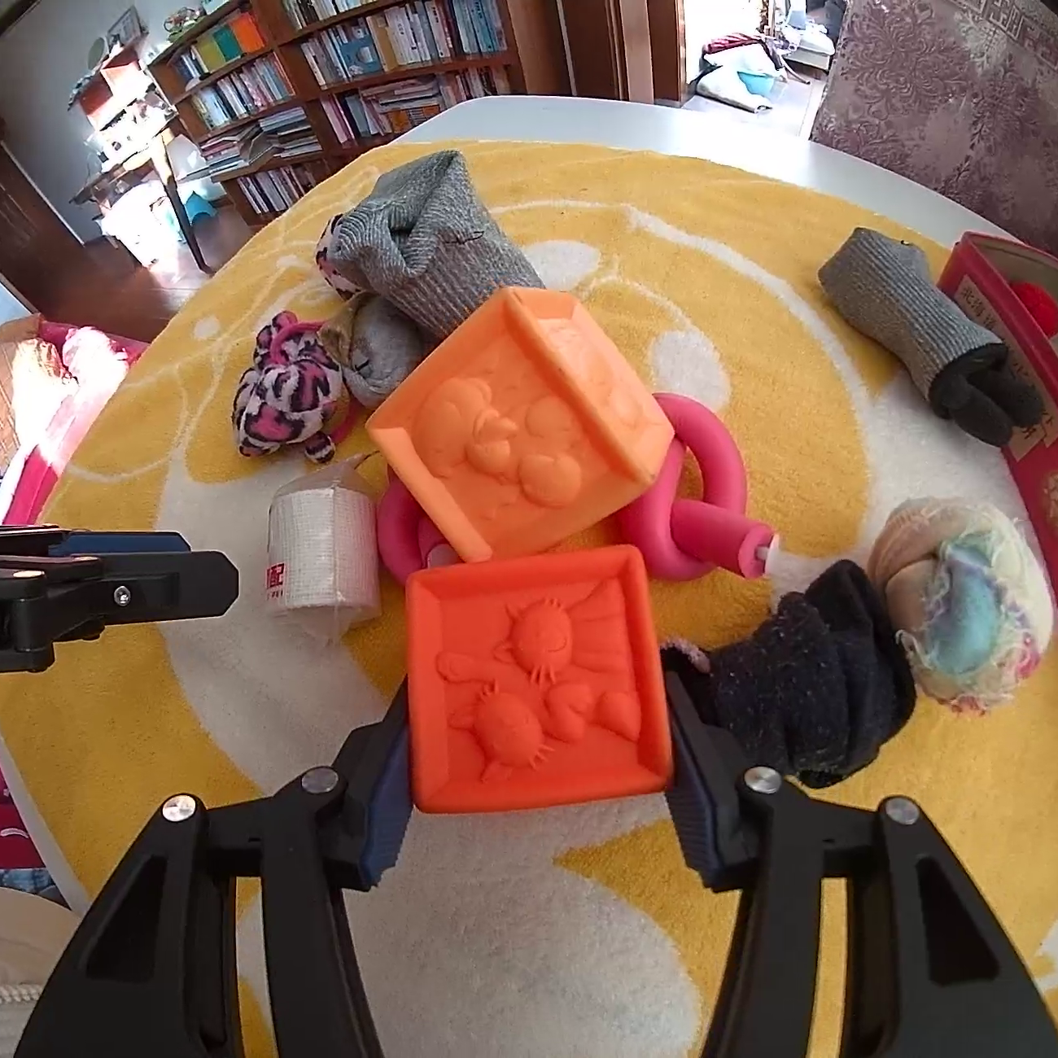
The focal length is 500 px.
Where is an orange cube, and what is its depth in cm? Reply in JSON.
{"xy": [524, 431], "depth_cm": 11.1}
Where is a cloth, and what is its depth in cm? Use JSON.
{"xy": [420, 244], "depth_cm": 12.0}
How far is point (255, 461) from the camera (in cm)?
20.1
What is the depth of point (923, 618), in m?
0.094
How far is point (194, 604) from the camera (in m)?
0.117
